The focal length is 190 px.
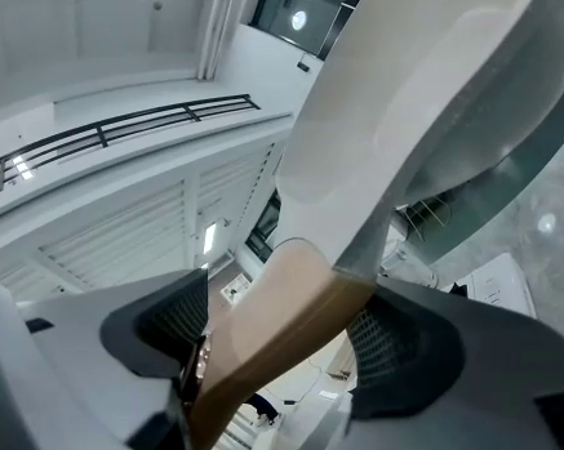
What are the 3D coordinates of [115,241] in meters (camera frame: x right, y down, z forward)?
(-2.056, 0.312, 2.022)

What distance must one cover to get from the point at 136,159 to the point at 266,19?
323.4 centimetres

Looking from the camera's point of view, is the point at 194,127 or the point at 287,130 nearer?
the point at 194,127

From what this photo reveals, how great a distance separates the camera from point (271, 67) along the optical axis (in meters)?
2.482

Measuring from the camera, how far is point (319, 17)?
1797mm

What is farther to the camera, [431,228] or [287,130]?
[287,130]

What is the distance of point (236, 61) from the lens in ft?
9.014

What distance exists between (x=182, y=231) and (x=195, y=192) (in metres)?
1.170

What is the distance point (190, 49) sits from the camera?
2881mm

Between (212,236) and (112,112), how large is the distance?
8.397 ft

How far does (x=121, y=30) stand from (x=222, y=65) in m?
2.089

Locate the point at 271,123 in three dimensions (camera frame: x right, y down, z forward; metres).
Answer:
(-0.145, -1.455, 2.529)

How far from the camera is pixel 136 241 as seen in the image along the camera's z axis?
7.801ft

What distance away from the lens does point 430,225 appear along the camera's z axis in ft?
6.496

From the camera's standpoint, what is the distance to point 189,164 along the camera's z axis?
5.543ft

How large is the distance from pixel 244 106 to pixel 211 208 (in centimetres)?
189.8

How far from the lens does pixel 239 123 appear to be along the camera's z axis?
7.001 ft

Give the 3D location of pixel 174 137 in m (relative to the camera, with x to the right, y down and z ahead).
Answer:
(-1.059, -0.819, 1.612)

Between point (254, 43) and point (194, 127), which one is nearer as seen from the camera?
point (194, 127)

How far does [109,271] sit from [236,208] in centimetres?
271.9

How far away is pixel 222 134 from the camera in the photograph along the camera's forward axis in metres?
2.018
